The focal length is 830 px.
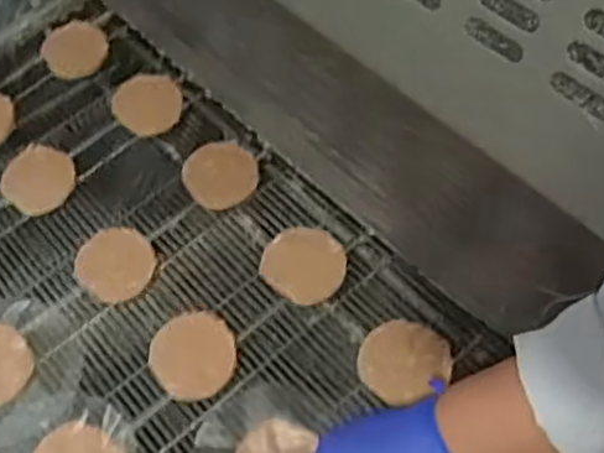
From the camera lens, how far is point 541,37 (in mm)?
439

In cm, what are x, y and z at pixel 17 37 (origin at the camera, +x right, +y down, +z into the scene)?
(-30.5, -20.3, 89.1)

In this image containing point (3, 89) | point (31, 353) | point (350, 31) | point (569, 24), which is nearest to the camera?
point (569, 24)

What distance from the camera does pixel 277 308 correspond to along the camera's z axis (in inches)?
26.68

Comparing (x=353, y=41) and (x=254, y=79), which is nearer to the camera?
(x=353, y=41)

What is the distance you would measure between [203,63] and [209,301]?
0.20 metres

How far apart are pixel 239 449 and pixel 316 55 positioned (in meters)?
0.29

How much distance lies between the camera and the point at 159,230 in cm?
73.4

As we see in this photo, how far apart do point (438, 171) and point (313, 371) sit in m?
0.20

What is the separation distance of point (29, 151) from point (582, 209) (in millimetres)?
517

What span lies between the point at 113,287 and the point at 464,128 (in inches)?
13.68

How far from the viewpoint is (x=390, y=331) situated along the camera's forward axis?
643mm

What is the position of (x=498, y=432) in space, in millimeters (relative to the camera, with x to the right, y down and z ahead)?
(109, 115, 466)

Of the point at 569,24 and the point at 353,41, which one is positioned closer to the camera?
the point at 569,24

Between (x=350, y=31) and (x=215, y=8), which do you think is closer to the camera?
(x=350, y=31)

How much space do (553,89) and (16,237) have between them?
50.6 centimetres

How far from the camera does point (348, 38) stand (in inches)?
20.87

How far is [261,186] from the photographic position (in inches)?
29.04

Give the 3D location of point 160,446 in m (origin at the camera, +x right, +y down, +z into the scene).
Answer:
(-0.107, 0.166, 0.628)

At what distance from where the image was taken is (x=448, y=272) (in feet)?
1.97

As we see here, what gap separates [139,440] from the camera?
63.1 centimetres

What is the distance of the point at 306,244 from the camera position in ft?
2.29

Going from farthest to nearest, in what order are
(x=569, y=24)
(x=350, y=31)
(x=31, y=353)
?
(x=31, y=353) → (x=350, y=31) → (x=569, y=24)
